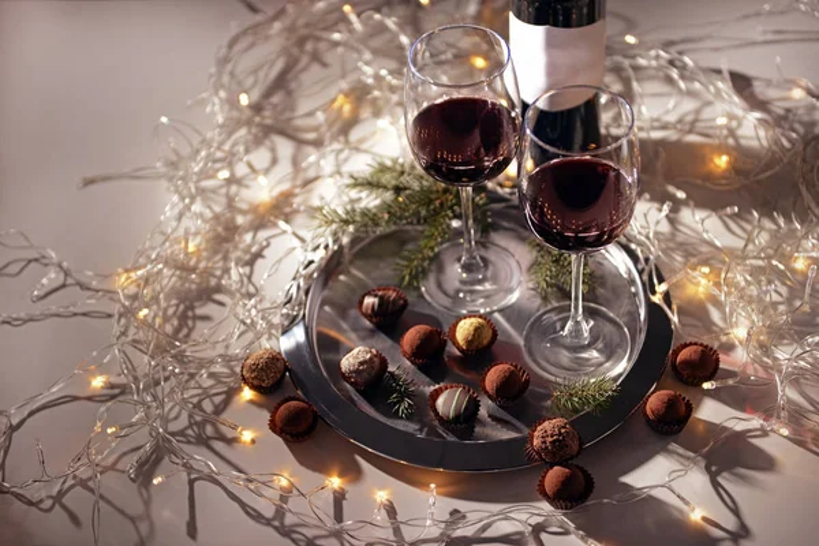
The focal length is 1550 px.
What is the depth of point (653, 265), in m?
1.103
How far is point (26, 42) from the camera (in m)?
1.419
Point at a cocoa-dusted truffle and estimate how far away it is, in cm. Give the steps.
Position in the image: (565, 486)
Edges: (538, 486), (593, 485)
Size in the image = √((593 - 538)² + (486 - 485)²) = 55 px
Actual size ≈ 3.4 cm
Depth = focal length × actual size / size in the image = 1550 × 3.4 / 55 = 95.8 cm
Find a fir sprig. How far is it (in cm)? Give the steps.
Position in the image: (406, 210)
Edges: (320, 209), (487, 230)
Size in the image = √((487 - 320)² + (230 - 209)²) = 168 px
Actual size ≈ 12.7 cm
Depth = focal length × actual size / size in the image = 1550 × 12.7 / 168 = 117.2 cm
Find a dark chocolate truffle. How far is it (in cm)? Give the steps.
Position in the image: (382, 305)
Edges: (359, 310), (407, 300)
Size in the image = √((407 - 359)² + (310 - 300)²) = 49 px
Actual size ≈ 3.4 cm
Depth = focal length × actual size / size in the image = 1550 × 3.4 / 49 = 107.6 cm
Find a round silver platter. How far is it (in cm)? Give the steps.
Position in the image: (492, 423)
Edges: (287, 358), (669, 347)
Size in the image = √((669 - 287)² + (358 - 347)²) = 382 px
Actual size ≈ 26.4 cm
Depth = focal length × actual size / size in the image = 1550 × 26.4 / 382 = 107.1 cm
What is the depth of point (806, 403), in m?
1.030
